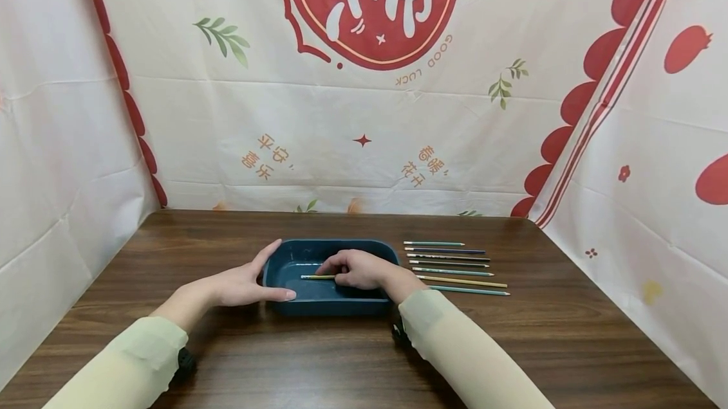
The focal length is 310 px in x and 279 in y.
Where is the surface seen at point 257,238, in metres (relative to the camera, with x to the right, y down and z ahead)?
(-0.246, 0.088, 0.695)

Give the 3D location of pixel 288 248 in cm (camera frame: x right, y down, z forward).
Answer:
(-14.7, 9.5, 59.2)

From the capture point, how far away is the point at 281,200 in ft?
2.519

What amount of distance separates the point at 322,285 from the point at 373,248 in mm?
128

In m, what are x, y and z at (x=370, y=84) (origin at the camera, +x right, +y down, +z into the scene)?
(0.012, -0.276, 0.630)

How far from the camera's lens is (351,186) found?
0.780 meters

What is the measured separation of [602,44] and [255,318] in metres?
0.886

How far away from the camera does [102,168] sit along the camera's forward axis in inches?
22.48

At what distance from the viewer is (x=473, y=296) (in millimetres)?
611

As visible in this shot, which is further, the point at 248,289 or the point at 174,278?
the point at 174,278

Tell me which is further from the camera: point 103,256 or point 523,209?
point 523,209

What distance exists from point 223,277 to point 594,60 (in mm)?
852

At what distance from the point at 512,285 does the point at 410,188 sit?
1.097 ft

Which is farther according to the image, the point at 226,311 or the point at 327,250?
the point at 327,250

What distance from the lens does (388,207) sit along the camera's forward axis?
0.828m

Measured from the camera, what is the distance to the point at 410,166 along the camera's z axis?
0.767 meters

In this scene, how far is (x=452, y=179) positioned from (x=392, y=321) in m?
0.436

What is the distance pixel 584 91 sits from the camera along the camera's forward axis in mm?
695

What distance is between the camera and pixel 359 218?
799mm

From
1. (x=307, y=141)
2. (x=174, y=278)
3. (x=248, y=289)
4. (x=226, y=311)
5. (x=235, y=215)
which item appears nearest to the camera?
(x=248, y=289)

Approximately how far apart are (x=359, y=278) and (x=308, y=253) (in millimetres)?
152

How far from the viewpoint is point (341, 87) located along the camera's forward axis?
0.625 m

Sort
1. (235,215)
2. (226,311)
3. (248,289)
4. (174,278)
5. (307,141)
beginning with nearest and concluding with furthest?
(248,289) → (226,311) → (174,278) → (307,141) → (235,215)
